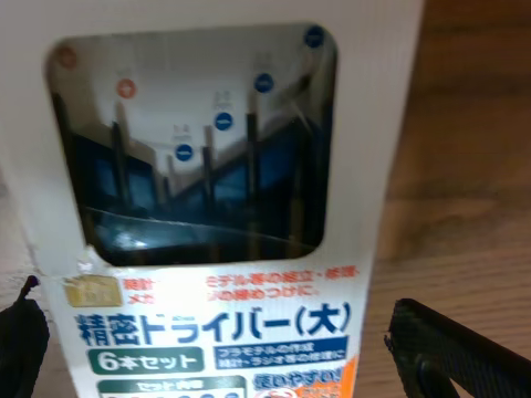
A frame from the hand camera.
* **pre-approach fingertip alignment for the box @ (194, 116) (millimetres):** 4 left, then 55 up
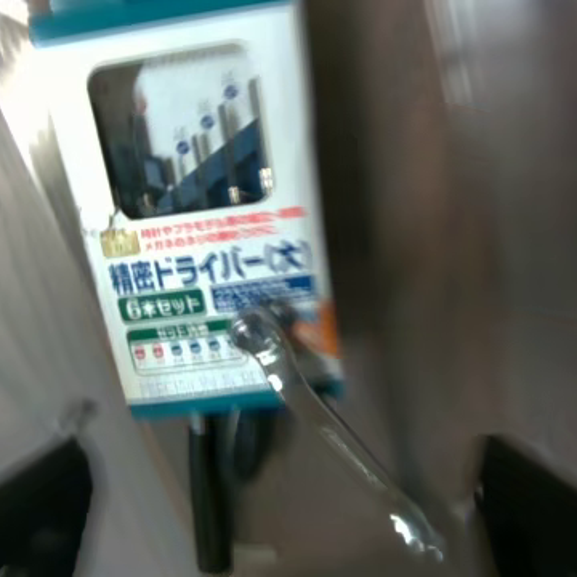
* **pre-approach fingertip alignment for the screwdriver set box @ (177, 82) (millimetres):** 29 left, then 63 up
